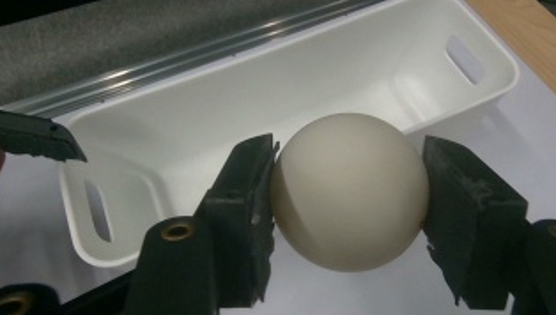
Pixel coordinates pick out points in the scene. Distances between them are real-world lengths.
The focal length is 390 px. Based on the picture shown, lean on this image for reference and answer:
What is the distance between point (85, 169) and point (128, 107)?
0.150 ft

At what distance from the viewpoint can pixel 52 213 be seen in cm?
31.4

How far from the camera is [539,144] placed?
31.2 cm

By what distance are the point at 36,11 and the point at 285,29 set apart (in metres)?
0.761

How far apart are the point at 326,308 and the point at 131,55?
1.261 metres

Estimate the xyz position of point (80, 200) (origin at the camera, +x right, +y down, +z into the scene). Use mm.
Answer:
(-108, 24, 222)

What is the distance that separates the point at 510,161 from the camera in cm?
30.6

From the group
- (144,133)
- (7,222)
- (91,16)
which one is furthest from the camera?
(91,16)

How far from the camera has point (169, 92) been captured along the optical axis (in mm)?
248

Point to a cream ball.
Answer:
[347, 192]

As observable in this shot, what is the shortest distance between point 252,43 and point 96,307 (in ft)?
4.272

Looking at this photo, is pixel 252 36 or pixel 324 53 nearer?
pixel 324 53

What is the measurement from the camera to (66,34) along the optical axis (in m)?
1.382

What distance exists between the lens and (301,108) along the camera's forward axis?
1.067 feet

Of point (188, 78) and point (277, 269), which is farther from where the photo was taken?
point (277, 269)

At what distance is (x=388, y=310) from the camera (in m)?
0.262

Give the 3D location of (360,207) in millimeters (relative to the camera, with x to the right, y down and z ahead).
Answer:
(18, 11, 81)

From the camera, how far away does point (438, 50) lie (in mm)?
298
